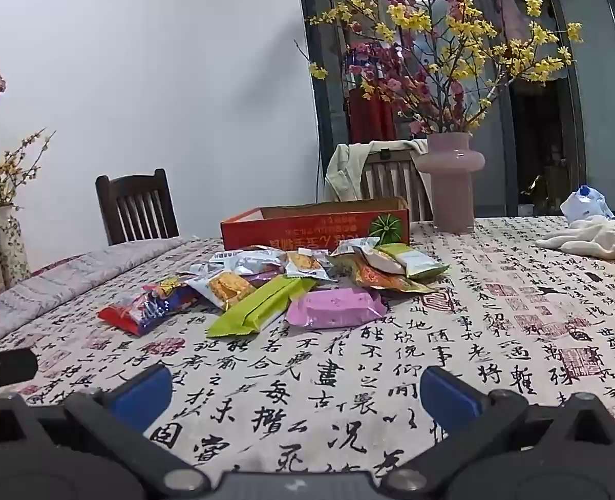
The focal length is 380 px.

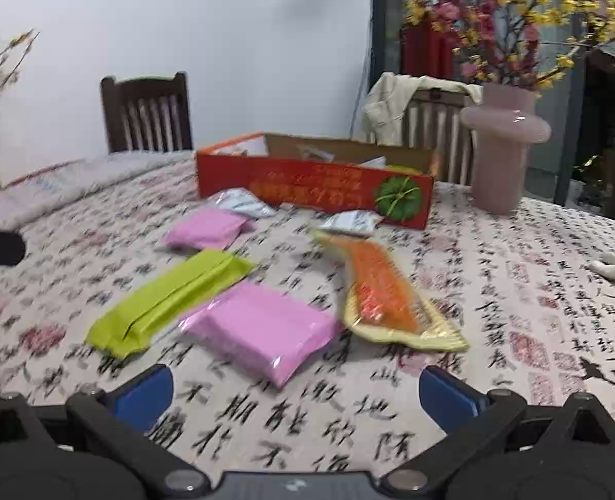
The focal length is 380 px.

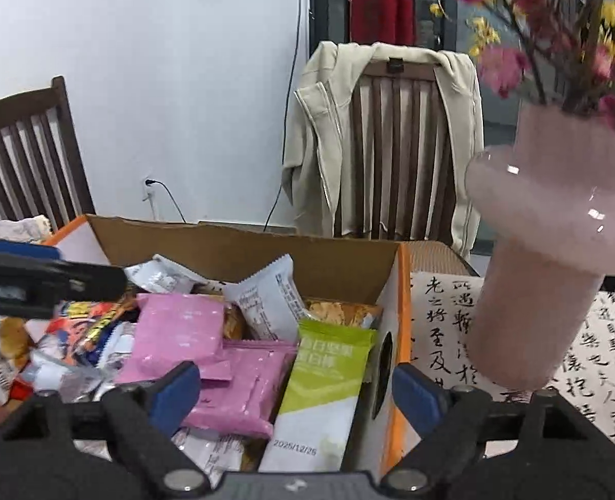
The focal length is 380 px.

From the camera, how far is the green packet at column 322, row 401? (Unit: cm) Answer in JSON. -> {"value_cm": 20.5}
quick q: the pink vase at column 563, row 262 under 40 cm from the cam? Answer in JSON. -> {"value": true}
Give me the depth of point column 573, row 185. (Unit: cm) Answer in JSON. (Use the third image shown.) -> {"value_cm": 17.1}
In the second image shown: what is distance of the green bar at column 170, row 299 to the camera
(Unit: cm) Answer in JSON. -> {"value_cm": 25.2}
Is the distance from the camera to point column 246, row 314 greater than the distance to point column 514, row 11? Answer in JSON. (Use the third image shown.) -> {"value": true}
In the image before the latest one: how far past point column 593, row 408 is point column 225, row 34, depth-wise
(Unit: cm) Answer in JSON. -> {"value_cm": 140.4}
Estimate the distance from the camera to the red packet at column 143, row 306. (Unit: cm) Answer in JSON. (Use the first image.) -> {"value_cm": 38.4}
